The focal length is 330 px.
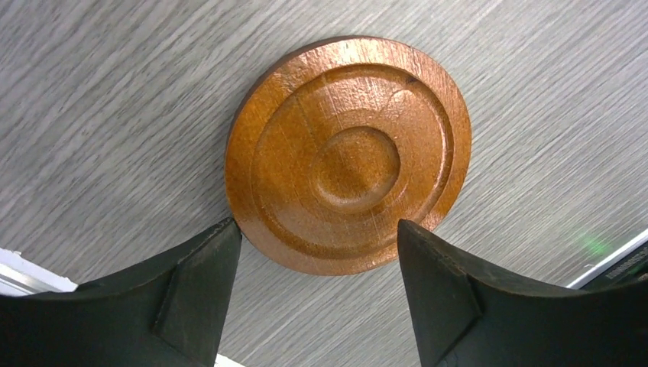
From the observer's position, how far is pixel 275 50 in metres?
0.124

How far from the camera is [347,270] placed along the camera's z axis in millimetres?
167

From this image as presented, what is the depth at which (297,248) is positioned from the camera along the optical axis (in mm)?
154

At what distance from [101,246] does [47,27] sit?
86mm

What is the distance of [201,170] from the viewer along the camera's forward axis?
0.138 meters

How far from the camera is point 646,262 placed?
229 mm

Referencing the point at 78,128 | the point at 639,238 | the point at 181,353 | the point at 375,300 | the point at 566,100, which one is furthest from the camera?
the point at 639,238

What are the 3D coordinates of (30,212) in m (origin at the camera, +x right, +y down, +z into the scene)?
(-0.116, 0.011, 0.130)

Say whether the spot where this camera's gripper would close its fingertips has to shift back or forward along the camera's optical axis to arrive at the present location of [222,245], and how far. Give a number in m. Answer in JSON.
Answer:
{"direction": "back", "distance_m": 0.027}

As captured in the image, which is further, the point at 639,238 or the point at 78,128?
the point at 639,238

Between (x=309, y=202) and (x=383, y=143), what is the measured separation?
41 millimetres

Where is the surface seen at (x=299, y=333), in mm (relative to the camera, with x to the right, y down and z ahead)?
(-14, 88, 196)

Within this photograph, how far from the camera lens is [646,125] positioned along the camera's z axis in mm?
186

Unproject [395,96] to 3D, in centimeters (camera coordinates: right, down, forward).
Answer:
(2.9, -3.6, 13.2)

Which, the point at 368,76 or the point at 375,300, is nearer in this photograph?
the point at 368,76

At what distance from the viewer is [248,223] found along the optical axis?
141mm

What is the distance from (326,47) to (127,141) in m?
0.083

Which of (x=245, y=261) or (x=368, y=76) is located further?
(x=245, y=261)

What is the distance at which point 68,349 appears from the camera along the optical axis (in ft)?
0.176

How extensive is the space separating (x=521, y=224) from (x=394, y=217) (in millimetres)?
95

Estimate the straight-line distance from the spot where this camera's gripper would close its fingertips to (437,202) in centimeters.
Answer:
6.0

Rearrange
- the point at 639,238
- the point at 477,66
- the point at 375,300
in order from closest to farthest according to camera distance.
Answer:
the point at 477,66, the point at 375,300, the point at 639,238

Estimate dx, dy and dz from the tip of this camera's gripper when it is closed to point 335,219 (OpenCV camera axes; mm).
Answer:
(8, -2, 4)

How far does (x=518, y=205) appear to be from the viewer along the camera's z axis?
19.1 cm

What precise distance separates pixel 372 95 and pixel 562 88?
104mm

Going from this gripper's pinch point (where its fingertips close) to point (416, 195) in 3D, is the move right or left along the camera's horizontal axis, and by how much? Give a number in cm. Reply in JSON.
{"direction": "right", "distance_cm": 4.7}

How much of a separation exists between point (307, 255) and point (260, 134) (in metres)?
0.063
